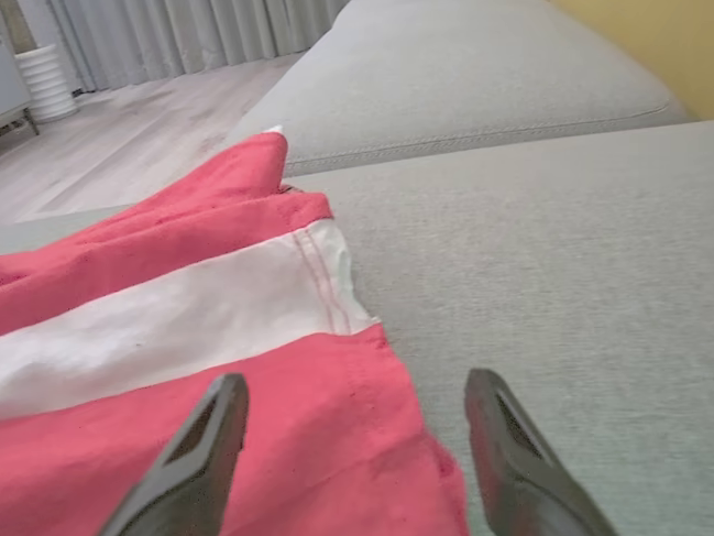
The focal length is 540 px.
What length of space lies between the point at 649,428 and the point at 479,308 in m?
0.082

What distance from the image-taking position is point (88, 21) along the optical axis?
369.4cm

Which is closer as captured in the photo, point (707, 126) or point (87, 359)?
point (87, 359)

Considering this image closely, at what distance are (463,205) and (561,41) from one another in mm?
583

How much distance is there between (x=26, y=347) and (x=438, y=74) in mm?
624

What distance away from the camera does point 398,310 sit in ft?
0.776

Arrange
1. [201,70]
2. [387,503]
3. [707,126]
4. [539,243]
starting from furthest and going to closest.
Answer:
1. [201,70]
2. [707,126]
3. [539,243]
4. [387,503]

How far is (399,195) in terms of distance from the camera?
349 mm

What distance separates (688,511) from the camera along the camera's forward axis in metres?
0.143

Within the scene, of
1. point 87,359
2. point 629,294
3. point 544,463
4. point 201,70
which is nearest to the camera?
point 544,463

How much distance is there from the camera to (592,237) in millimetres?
266

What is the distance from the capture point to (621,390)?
181 millimetres

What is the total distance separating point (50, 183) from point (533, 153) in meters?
2.135

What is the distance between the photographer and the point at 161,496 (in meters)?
0.074

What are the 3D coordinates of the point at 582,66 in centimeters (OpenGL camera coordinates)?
(26.3, 23.3, -67.1)

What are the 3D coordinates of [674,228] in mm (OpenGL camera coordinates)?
(151, 18, -263)

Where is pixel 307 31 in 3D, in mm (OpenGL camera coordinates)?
(-314, 1475, -3635)

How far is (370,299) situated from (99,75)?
4214mm

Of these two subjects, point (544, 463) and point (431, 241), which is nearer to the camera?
point (544, 463)

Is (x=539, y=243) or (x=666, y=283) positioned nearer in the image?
(x=666, y=283)

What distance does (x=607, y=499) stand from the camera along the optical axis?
0.150 m

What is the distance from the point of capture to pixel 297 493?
5.91 inches

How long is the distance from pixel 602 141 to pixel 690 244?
15.9 cm
